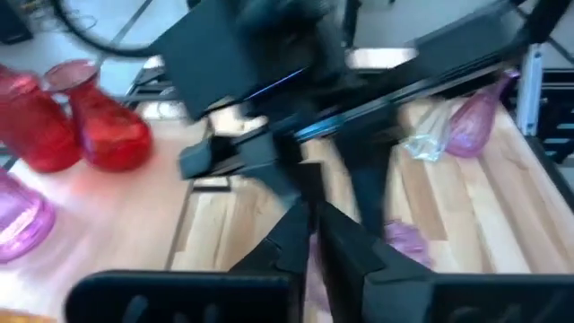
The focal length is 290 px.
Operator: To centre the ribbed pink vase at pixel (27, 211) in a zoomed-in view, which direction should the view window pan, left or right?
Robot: left
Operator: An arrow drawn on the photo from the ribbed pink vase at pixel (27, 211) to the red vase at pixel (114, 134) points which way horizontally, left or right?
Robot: right
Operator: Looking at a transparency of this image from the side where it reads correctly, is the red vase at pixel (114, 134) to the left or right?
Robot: left
